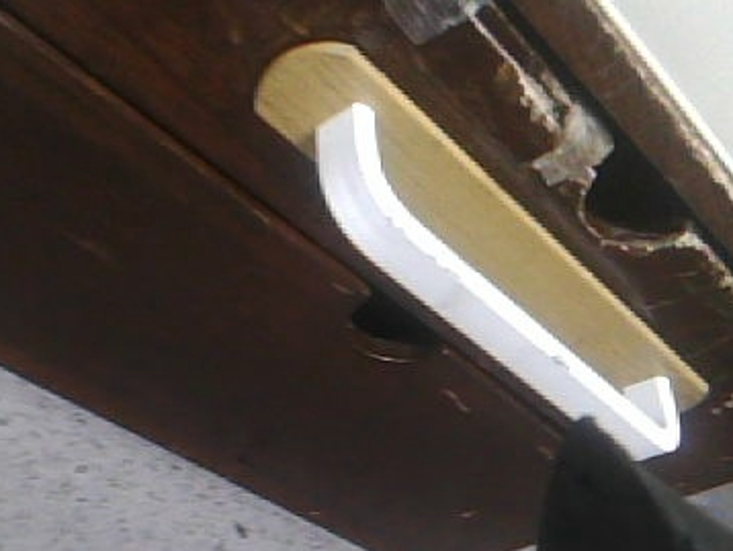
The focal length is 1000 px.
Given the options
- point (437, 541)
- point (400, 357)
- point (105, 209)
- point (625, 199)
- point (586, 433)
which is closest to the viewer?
point (586, 433)

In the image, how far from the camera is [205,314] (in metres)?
0.296

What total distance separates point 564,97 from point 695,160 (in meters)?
0.043

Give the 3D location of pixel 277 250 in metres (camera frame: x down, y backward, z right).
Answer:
(-0.007, -0.276, -0.025)

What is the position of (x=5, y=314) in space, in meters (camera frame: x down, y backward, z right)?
(0.012, -0.291, -0.108)

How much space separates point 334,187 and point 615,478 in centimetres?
13.9

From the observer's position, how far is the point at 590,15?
22.8 cm

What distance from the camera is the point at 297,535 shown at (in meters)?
0.403

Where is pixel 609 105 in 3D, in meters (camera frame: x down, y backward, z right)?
(-0.041, -0.249, 0.057)

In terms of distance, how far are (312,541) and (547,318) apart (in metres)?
0.159

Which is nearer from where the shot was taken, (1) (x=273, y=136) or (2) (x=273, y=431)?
(1) (x=273, y=136)

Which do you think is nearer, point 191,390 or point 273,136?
point 273,136

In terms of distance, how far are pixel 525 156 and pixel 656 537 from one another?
17.7 centimetres

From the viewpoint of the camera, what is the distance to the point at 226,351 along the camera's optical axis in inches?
12.28

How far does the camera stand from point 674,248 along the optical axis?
29.2cm

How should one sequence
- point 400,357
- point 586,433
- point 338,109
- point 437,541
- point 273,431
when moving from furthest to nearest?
point 437,541
point 273,431
point 400,357
point 338,109
point 586,433

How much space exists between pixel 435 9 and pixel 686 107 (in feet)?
0.245

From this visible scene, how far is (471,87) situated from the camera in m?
0.239

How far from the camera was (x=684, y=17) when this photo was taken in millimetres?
236

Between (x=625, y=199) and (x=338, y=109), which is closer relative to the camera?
(x=338, y=109)

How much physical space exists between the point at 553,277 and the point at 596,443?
0.188m

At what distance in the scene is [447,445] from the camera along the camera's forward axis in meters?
0.366

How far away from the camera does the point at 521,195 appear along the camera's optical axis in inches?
10.57
